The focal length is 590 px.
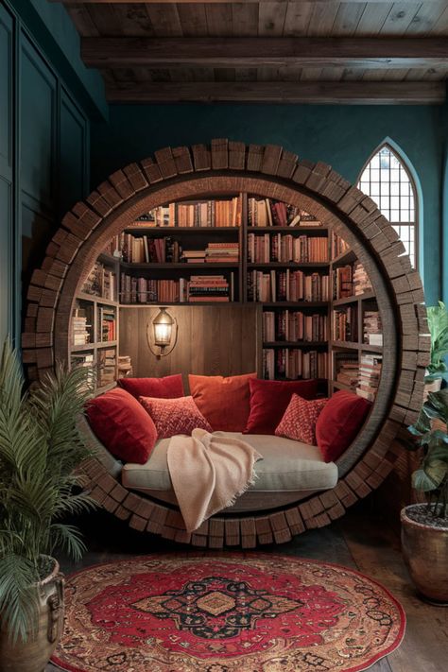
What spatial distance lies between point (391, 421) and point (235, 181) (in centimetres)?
170

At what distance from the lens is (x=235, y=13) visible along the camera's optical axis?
366 cm

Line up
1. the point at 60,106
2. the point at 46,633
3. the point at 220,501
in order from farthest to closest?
the point at 60,106 → the point at 220,501 → the point at 46,633

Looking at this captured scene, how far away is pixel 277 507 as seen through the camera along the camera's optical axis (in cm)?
345

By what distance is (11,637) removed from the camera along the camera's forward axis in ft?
6.72

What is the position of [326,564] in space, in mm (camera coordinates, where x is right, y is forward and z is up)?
(564, 3248, -1259)

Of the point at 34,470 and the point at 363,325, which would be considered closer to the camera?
the point at 34,470

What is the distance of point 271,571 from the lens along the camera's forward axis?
314cm

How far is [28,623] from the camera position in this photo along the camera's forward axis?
2.07 meters

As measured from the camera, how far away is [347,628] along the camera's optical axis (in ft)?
8.25

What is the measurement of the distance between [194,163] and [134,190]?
388mm

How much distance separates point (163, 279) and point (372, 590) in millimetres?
3193

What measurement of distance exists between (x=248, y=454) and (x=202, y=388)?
3.74 feet

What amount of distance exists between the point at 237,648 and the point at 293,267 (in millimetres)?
3416

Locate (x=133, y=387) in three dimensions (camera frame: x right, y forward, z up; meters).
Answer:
(-0.67, 4.35, -0.38)

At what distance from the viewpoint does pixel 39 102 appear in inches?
142

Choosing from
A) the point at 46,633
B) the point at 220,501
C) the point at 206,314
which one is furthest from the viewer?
the point at 206,314

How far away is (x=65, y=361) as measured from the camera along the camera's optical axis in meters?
3.38

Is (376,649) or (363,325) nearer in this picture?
(376,649)

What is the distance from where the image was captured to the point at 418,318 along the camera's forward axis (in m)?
3.42

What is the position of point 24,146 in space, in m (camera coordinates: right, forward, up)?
(-1.14, 3.37, 1.08)

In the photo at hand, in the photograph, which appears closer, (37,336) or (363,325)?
(37,336)

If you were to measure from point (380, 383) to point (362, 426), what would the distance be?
0.29m
